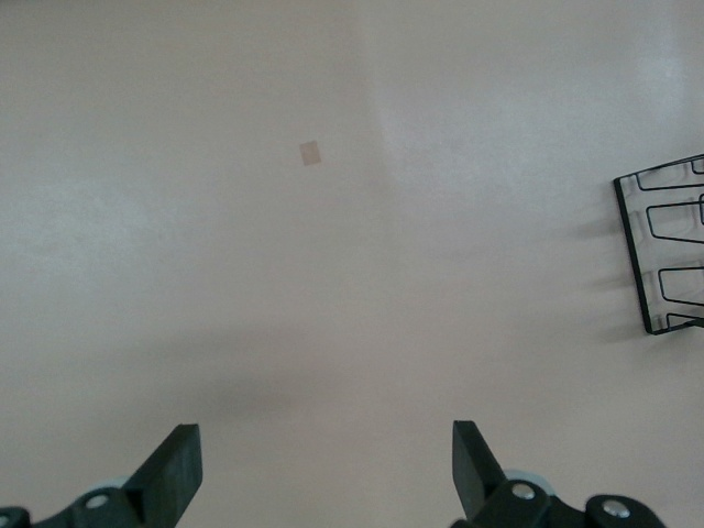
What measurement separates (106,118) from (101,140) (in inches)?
1.17

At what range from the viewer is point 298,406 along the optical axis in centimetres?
60.1

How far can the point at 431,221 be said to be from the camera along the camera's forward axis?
1.907 feet

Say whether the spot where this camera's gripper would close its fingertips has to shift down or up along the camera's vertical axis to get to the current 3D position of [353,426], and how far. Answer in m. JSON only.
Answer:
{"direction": "down", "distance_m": 0.161}

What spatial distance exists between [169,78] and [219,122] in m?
0.09

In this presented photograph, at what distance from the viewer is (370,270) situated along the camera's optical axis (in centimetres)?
58.6

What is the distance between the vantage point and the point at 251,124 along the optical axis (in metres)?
0.57

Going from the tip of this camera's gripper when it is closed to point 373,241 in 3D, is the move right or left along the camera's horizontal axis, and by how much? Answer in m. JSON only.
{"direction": "right", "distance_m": 0.035}

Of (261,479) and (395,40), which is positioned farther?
(261,479)

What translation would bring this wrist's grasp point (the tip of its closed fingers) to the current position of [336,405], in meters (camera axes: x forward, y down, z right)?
(0.436, 0.130, -0.017)

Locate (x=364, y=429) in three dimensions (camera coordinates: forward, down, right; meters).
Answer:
(0.604, 0.228, 0.013)

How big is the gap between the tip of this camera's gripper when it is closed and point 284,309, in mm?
434

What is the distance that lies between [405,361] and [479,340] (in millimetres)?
107

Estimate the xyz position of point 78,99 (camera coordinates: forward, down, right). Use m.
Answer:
(0.564, -0.226, -0.370)

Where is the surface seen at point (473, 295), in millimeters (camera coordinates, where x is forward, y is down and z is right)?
(590, 37, 163)

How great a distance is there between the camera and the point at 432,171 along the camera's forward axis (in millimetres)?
576

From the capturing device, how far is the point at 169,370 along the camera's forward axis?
23.44 inches

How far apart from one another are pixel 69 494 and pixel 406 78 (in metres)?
0.75

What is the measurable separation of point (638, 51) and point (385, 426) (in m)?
0.62

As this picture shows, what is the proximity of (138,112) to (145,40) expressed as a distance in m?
0.10

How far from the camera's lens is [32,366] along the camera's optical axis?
593 millimetres

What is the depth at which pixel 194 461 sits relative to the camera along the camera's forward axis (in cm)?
14.5

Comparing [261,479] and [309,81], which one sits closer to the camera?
[309,81]

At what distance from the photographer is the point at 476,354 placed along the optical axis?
1.958 feet
